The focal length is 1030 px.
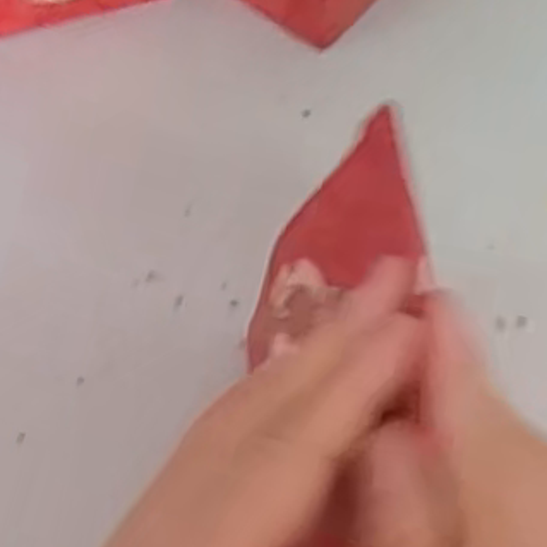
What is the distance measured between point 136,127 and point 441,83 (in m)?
0.129

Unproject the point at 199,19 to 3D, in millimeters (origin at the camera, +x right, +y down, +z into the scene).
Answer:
(-33, -112, 450)

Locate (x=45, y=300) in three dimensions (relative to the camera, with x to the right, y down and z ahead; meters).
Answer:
(-0.088, 0.010, 0.392)

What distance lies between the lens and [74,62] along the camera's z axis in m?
0.439

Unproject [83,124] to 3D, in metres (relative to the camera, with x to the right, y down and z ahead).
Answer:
(-0.080, -0.063, 0.426)

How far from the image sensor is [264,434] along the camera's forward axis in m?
0.236

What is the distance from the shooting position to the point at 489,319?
1.298 ft

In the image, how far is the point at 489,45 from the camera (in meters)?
0.446

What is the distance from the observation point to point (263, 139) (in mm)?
424

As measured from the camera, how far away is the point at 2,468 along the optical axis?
1.199 ft

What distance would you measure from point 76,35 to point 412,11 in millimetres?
148

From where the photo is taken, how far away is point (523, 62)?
44.3 cm

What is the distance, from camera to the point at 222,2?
17.88 inches

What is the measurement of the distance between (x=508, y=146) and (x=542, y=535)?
234 millimetres

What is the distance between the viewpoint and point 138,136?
0.425 m

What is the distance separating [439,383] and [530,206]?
190 mm

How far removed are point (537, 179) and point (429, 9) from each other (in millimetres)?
93

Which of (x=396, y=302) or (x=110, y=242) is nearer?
(x=396, y=302)

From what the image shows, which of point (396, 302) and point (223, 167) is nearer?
point (396, 302)

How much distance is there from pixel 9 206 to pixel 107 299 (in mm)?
59
